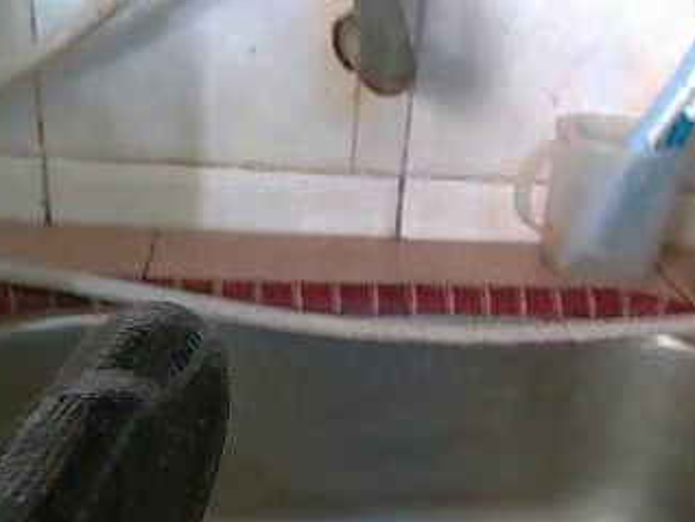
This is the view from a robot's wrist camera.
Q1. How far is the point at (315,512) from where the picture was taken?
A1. Close to 46.0 centimetres.

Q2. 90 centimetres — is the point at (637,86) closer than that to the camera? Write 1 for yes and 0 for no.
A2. 1

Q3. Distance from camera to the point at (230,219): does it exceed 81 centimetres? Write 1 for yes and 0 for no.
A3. 0

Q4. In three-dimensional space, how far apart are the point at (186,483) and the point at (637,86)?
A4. Close to 44.1 centimetres.

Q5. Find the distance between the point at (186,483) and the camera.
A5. 8.9 centimetres or so.

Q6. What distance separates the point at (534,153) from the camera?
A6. The point at (534,153) sits about 48.3 centimetres away.

